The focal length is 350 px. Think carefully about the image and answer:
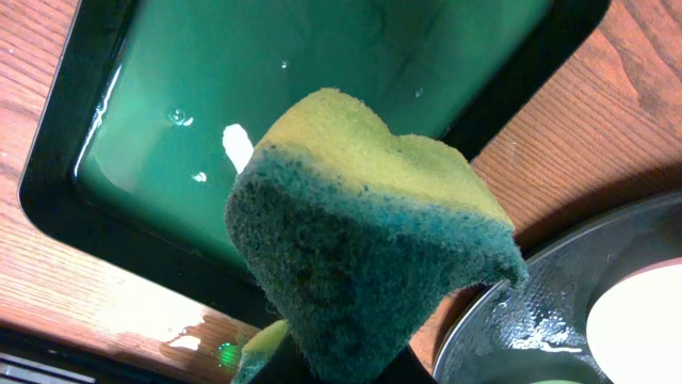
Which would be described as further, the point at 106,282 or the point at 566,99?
the point at 106,282

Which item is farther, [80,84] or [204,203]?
[204,203]

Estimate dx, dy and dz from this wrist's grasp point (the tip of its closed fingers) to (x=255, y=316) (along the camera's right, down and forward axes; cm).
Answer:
(-5.9, 5.0, 13.8)

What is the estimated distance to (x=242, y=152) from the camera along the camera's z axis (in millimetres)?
213

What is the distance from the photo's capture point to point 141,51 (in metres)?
0.18

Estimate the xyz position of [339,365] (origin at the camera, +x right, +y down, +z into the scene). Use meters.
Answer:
(-0.001, 0.031, 0.063)

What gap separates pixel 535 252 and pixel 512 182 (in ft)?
0.17

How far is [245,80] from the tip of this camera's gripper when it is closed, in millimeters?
149

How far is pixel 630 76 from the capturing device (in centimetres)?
20.3

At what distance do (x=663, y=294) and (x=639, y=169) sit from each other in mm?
106

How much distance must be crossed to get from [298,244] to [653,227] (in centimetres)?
29.0

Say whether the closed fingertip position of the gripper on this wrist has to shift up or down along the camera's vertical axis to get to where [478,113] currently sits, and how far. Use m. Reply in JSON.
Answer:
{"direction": "up", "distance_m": 0.078}

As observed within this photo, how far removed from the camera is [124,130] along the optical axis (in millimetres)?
203

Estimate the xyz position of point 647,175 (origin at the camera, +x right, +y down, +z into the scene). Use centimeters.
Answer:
(20.8, -1.2, 23.4)

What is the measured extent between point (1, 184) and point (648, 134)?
1.371 feet

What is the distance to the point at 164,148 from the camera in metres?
0.21

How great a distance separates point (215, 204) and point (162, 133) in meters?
0.05

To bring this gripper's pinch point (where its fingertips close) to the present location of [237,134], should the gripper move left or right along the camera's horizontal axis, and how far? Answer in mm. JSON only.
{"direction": "left", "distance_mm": 63}

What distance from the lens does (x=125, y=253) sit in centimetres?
20.9

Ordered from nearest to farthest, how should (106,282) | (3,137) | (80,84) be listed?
(80,84) < (3,137) < (106,282)

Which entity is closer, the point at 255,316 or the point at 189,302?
the point at 255,316

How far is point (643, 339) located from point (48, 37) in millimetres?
462

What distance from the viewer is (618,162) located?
0.751 feet

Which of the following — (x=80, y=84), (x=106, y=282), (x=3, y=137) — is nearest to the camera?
(x=80, y=84)

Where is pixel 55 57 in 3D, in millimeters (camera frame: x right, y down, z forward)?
(-157, -74, 187)

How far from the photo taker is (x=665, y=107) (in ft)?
0.70

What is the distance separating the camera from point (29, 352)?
27.8 centimetres
